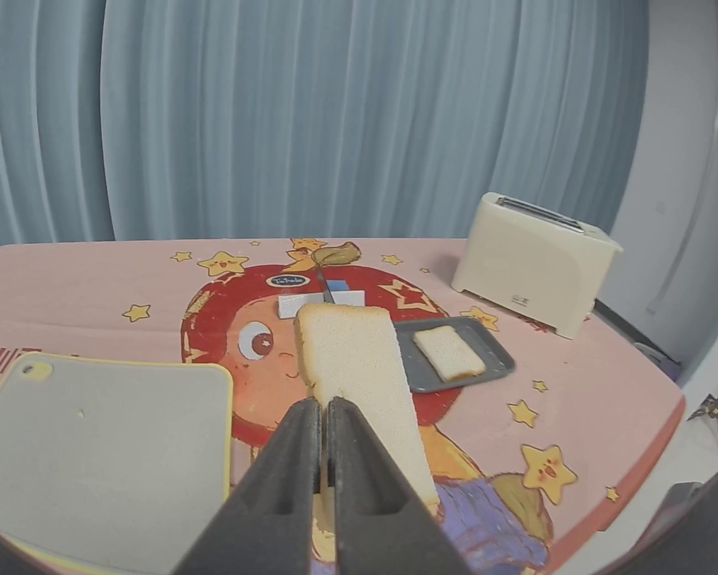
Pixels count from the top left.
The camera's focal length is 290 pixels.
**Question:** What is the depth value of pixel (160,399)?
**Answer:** About 22.4 cm from the camera.

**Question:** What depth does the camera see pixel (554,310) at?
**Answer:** Pixel (554,310) sits about 42.2 cm away.

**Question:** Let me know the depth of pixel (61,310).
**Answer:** Looks like 26.8 cm.

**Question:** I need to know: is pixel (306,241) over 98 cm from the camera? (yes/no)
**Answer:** no

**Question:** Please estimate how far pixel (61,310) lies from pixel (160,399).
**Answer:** Close to 22.8 cm.

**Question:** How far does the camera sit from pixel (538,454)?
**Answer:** I'd say 25.0 cm.

